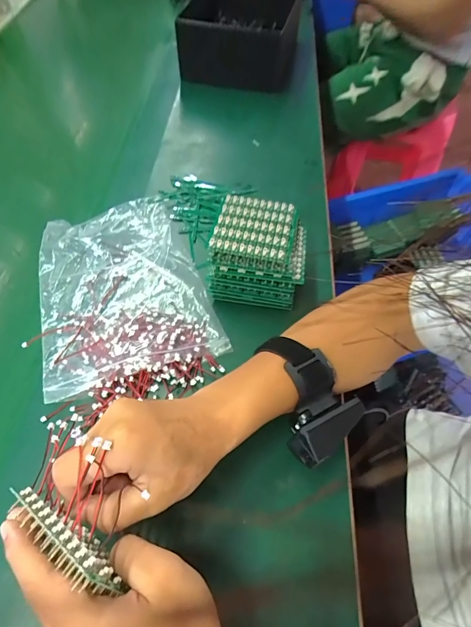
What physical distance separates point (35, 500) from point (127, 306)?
219 millimetres

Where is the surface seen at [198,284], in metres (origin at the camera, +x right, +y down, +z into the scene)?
(-0.041, -0.032, 0.404)

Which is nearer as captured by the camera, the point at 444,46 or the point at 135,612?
the point at 135,612

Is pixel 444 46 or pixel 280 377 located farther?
pixel 444 46

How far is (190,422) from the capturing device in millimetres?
236

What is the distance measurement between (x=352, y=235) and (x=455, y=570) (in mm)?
707

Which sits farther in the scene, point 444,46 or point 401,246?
point 444,46

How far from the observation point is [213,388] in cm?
27.3

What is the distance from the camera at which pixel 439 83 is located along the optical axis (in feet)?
3.775

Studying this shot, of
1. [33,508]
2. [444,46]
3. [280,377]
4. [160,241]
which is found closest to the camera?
[33,508]

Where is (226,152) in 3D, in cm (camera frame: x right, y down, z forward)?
(-1.5, -24.6, 56.8)

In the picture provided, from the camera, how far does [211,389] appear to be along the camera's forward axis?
0.888ft

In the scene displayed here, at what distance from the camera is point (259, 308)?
395 mm

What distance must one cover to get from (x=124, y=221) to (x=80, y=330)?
16.9cm

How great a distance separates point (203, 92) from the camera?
0.712m

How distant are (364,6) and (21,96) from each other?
3.466ft

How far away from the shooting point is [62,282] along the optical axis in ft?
1.327

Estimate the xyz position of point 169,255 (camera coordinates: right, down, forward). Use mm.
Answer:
(-78, -67, 426)

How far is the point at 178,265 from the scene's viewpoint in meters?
0.418

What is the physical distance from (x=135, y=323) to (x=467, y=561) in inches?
16.87

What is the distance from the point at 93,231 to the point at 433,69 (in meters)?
1.174

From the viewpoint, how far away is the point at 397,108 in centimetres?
112.8

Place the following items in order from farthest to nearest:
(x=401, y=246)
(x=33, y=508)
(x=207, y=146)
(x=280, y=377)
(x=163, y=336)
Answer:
(x=401, y=246) > (x=207, y=146) > (x=163, y=336) > (x=280, y=377) > (x=33, y=508)
